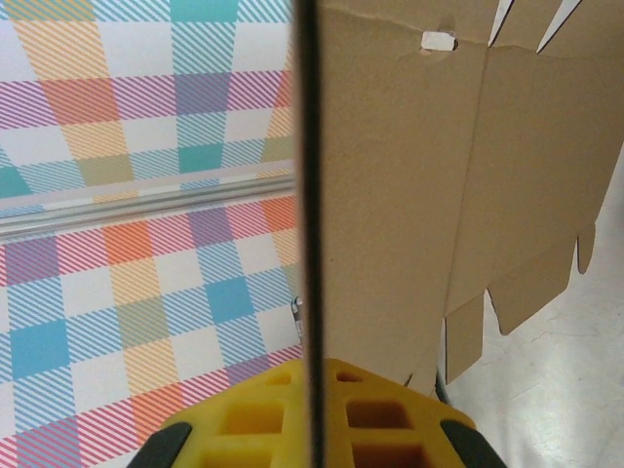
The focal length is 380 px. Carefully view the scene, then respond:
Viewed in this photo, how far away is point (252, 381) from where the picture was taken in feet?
0.256

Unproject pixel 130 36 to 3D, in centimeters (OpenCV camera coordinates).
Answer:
(-23.0, -25.8, 49.3)

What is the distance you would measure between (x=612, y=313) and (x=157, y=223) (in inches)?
31.10

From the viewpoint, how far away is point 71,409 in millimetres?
658

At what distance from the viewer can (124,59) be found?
1.706 ft

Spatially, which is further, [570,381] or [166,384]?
[166,384]

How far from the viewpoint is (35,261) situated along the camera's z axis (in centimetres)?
74.0

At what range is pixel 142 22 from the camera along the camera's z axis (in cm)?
48.2

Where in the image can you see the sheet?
[419,195]

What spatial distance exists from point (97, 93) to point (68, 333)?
0.439m

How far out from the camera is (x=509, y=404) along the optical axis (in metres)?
0.540

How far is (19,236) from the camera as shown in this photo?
2.455 ft

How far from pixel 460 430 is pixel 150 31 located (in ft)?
1.890

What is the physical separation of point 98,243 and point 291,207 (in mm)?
431

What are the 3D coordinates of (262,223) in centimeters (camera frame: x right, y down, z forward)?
(-10.5, -2.7, 90.7)

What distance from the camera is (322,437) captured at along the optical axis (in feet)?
0.190

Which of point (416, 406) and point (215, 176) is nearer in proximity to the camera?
point (416, 406)

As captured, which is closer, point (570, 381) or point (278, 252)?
point (570, 381)
